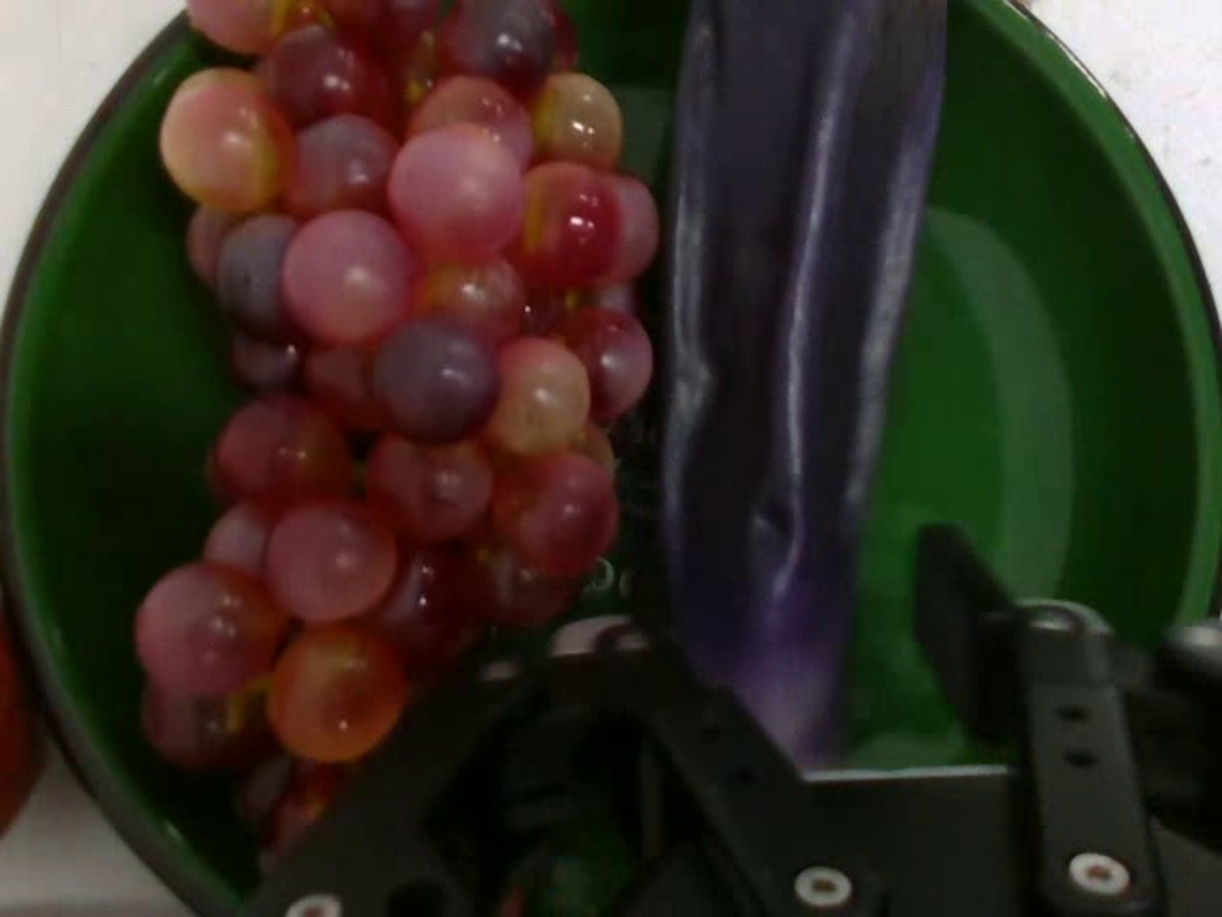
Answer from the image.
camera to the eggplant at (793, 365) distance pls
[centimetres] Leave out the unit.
19
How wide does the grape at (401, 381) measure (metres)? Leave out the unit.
0.02
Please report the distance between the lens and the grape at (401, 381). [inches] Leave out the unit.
7
